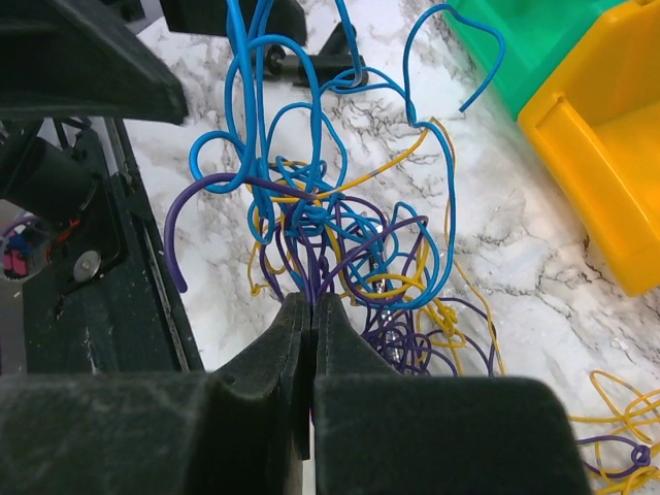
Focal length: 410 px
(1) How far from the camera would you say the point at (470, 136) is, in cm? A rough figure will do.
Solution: 28 centimeters
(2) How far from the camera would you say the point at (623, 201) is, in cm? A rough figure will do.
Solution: 19 centimeters
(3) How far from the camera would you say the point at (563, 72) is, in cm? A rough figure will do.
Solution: 21 centimeters
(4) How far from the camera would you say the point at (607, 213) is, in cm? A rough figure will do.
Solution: 20 centimeters
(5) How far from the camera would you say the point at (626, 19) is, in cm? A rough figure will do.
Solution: 19 centimeters
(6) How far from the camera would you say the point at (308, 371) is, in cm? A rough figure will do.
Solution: 8 centimeters
